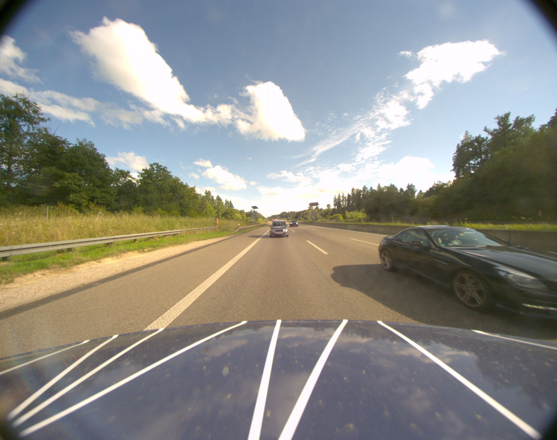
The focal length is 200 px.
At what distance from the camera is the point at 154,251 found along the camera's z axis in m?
11.3

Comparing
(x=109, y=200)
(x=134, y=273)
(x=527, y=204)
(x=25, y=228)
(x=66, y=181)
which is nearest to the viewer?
(x=134, y=273)

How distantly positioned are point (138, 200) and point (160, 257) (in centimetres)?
5269

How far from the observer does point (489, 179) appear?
29.0 meters

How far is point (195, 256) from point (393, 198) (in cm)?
6455

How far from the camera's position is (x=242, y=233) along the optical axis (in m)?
27.4

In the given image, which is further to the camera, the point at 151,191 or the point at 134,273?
the point at 151,191

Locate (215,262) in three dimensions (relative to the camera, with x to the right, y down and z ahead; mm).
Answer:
(-2685, 1705, 8227)

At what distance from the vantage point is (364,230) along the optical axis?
2412cm

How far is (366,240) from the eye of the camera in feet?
23.0

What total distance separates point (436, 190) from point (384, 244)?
86306mm

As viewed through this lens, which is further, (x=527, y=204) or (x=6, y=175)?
(x=6, y=175)

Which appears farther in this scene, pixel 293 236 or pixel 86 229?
pixel 293 236

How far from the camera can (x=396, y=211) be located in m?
59.0

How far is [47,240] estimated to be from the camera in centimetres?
978

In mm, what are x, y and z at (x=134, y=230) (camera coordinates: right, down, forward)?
(-11514, 669, 15499)

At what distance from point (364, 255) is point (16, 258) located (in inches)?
442

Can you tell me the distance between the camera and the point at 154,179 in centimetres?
6738

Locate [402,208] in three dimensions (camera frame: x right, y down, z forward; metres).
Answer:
(34.66, -3.70, 54.97)

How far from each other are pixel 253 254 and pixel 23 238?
33.0ft

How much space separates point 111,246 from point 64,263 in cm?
303

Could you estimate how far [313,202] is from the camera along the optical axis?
6306 cm

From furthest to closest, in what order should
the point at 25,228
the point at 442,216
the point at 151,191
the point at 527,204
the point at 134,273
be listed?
the point at 151,191 > the point at 442,216 > the point at 527,204 > the point at 25,228 > the point at 134,273
